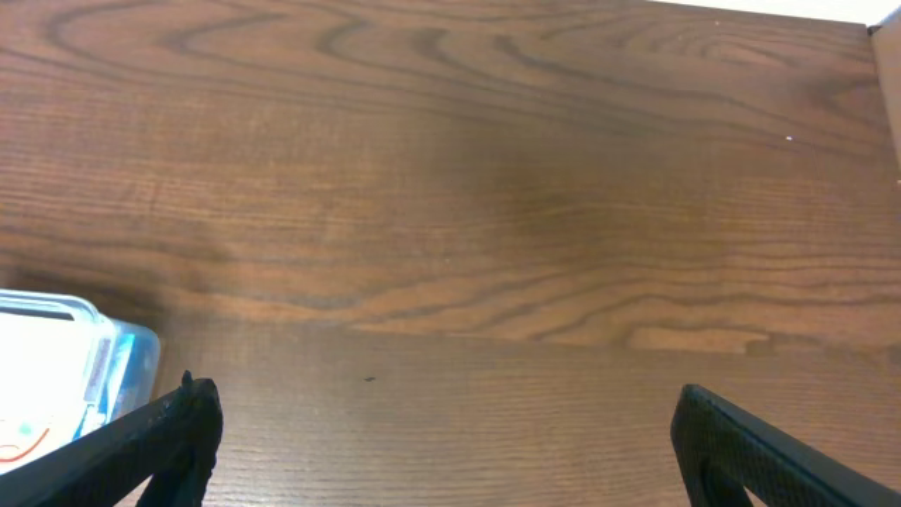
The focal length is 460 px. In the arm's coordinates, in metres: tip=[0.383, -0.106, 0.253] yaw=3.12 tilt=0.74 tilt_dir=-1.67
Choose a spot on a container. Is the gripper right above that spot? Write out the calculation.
Container: pixel (79, 358)
Where the gripper would land: (423, 402)
Error right in the picture ≈ -0.215 m
Error up in the picture ≈ 0.024 m
Picture right, in the arm's axes = (cos(yaw), sin(yaw)) = (cos(3.12), sin(3.12)) = (-1.000, 0.022)
Picture up, in the arm's axes = (-sin(yaw), cos(yaw)) = (-0.022, -1.000)
Move = error right * picture right + error up * picture up = -0.215 * (-1.000, 0.022) + 0.024 * (-0.022, -1.000) = (0.214, -0.029) m
Goal = tip + move = (0.383, -0.106) + (0.214, -0.029) = (0.597, -0.135) m
Length of the move = sqrt(0.214^2 + (-0.029)^2) = 0.216 m
Lined up (within 0.02 m)? 0.216 >= 0.02, so no
